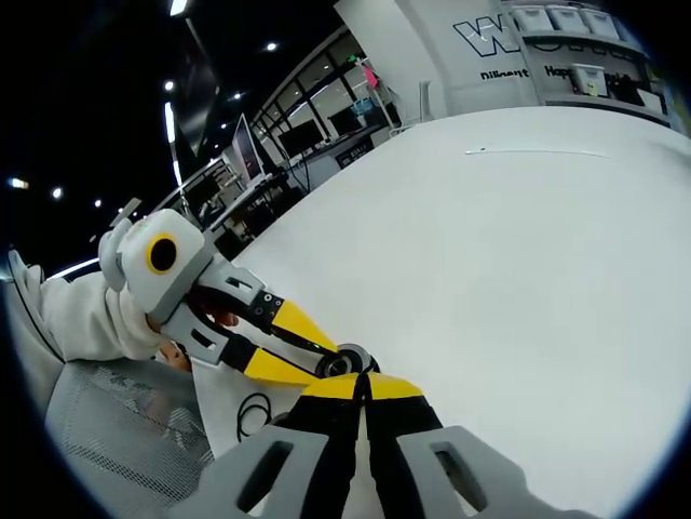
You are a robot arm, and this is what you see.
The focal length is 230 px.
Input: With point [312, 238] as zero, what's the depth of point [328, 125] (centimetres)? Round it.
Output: The gap is 326 centimetres.
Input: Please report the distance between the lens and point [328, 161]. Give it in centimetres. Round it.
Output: About 202 centimetres from the camera.
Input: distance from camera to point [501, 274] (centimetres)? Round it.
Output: About 15 centimetres.
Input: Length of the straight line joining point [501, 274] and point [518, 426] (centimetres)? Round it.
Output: Close to 11 centimetres.
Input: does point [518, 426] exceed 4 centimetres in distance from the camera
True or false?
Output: true
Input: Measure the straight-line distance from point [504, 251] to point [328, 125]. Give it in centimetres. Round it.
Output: It's about 436 centimetres.
